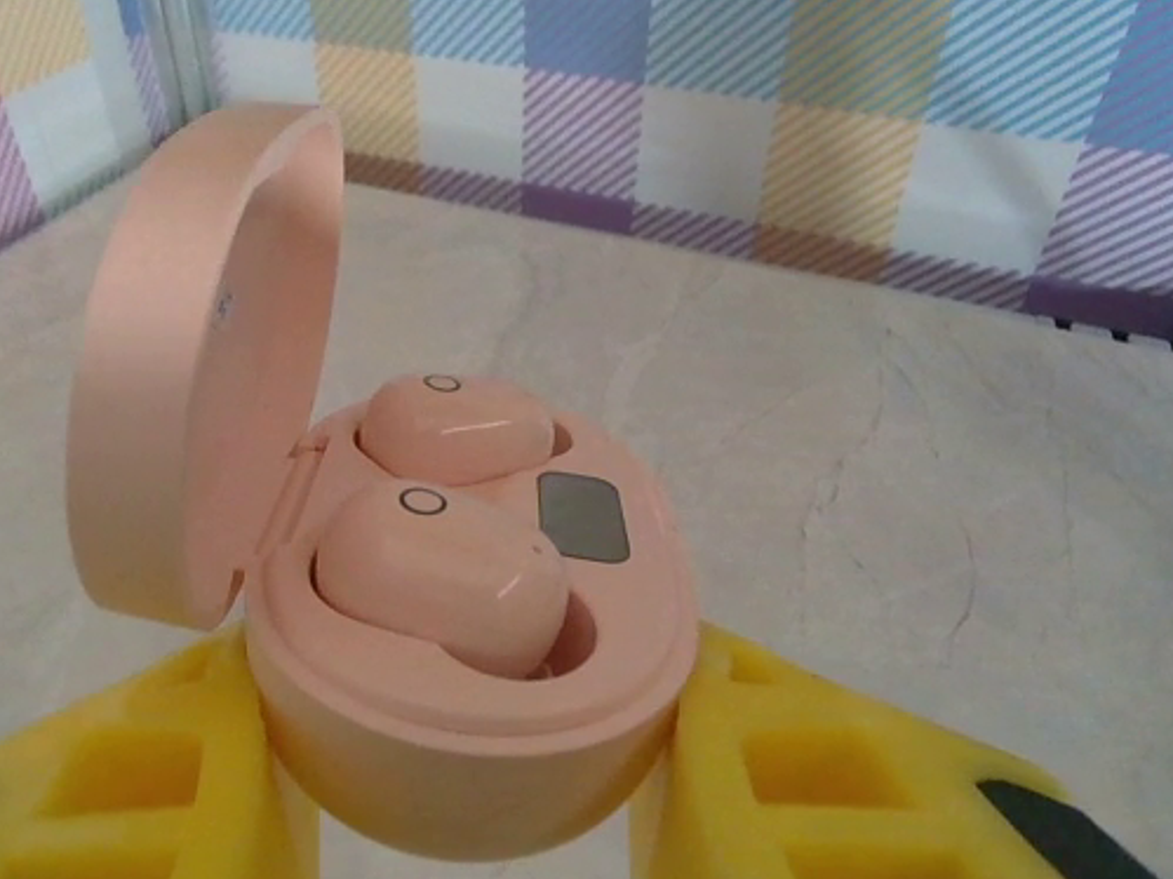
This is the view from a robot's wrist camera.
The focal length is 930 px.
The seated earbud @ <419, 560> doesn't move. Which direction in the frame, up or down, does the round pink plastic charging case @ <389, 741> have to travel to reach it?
up

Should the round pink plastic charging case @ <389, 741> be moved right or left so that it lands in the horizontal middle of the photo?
right

